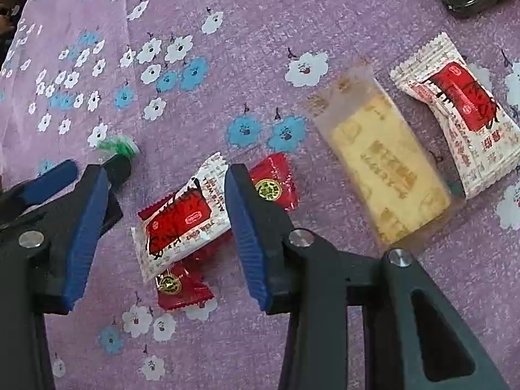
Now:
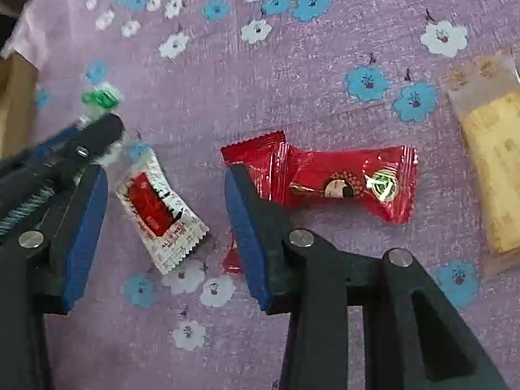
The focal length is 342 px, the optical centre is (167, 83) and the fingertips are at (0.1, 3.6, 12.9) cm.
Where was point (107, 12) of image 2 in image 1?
[45, 115]
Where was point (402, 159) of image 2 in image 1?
[284, 187]
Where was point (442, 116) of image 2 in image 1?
[312, 140]
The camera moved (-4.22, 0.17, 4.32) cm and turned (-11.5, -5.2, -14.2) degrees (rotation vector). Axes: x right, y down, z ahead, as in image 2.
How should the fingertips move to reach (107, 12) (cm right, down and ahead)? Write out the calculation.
Same point in image 1: (45, 115)
Lens distortion: too large to triangulate
Estimated depth ≈ 35.2 cm
Right of the camera ≈ -6.3 cm
Down from the camera ≈ -7.5 cm
Offset = (right, down, depth) - fingertips = (-6.3, -7.5, 35.2) - (0.1, 3.6, 12.9) = (-6.4, -11.1, 22.3) cm
Between the fingers? no
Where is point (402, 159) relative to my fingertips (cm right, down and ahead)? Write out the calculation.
Same point in image 1: (284, 187)
Lens distortion: too large to triangulate
Estimated depth ≈ 11.5 cm
Right of the camera ≈ 9.8 cm
Down from the camera ≈ 3.2 cm
Offset = (right, down, depth) - fingertips = (9.8, 3.2, 11.5) - (0.1, 3.6, 12.9) = (9.7, -0.4, -1.4) cm
Between the fingers? no
